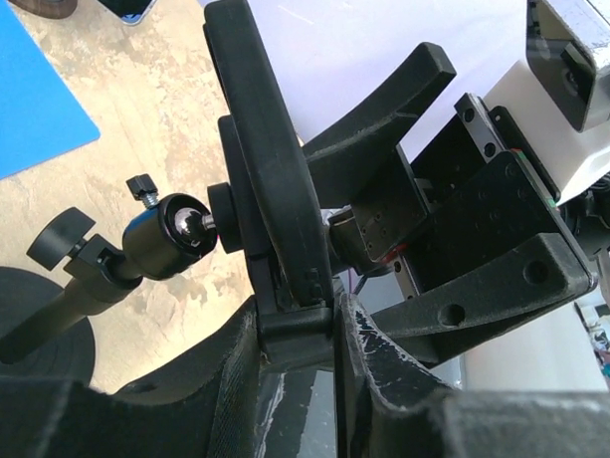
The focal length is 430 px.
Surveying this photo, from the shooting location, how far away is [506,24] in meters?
0.613

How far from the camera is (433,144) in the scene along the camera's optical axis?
207mm

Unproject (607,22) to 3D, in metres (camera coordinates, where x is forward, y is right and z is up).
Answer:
(0.120, 0.089, 0.061)

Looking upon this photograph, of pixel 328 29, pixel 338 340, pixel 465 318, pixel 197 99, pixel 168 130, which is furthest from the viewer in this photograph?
pixel 328 29

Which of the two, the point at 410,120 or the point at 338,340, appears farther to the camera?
the point at 410,120

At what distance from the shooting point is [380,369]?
0.085 metres

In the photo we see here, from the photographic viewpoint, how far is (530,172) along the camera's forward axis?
15.8cm

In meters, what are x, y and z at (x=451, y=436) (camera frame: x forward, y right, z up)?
(0.033, 0.011, -0.016)

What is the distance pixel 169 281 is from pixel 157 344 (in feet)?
0.200

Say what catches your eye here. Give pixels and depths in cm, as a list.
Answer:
- ball joint (169, 227): 17.0 cm

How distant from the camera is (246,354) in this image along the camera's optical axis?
0.308 ft

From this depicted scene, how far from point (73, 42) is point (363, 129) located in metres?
0.360

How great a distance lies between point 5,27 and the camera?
36.0 centimetres

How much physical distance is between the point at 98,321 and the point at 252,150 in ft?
0.921

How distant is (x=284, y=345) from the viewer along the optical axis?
0.429 feet

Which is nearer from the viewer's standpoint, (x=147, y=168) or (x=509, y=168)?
(x=509, y=168)

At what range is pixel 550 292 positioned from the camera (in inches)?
5.30

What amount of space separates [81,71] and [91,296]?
295 mm
